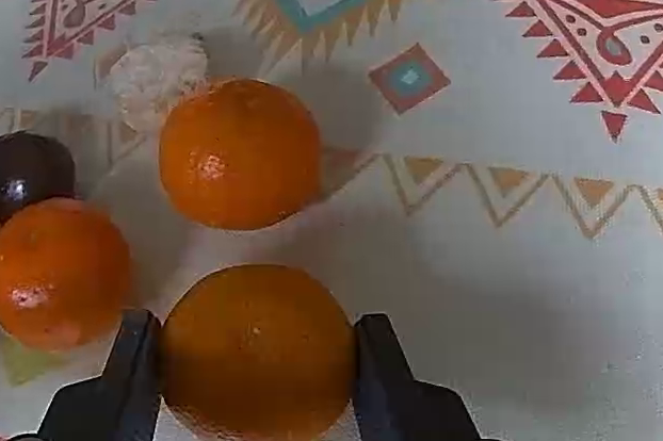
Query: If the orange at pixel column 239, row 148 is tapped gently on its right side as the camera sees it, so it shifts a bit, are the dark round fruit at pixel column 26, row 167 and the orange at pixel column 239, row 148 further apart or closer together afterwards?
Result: closer together
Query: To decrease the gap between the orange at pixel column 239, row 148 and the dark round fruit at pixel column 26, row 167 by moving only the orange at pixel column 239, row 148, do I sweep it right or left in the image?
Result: left
